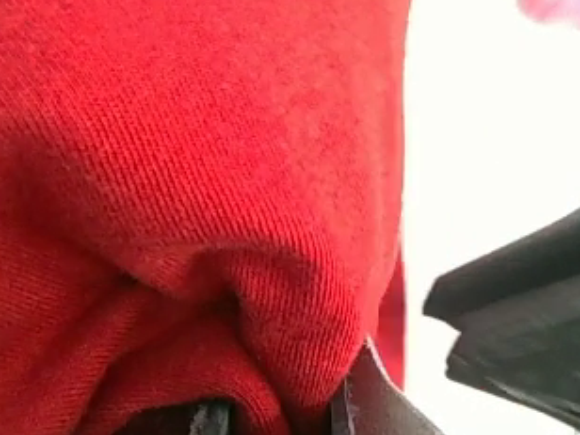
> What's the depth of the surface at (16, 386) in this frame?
That's 10.9cm.
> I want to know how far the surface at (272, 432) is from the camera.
I'd say 10.6cm.
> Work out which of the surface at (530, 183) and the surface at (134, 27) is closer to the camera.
The surface at (134, 27) is in front.
